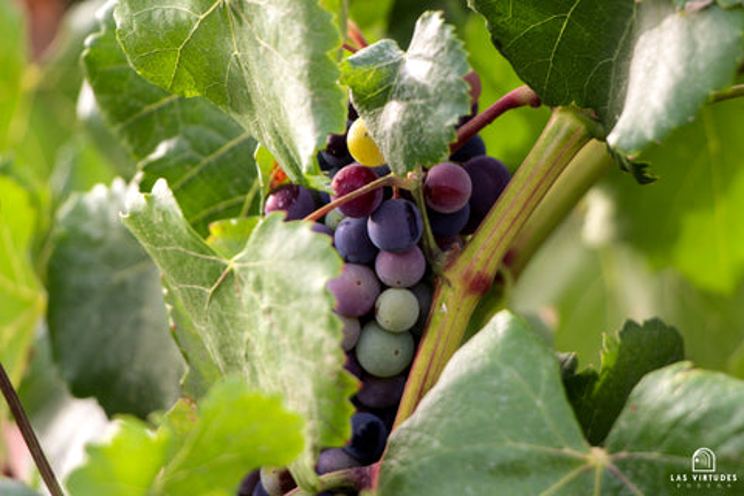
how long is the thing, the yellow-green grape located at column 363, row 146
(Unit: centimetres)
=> I'd put the yellow-green grape located at column 363, row 146 at 1.0 cm.
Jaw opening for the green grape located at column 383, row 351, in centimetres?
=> Something like 1.2 cm.
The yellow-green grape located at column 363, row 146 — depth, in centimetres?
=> Close to 24.4 cm.
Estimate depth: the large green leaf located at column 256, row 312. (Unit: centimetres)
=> Close to 23.3 cm.
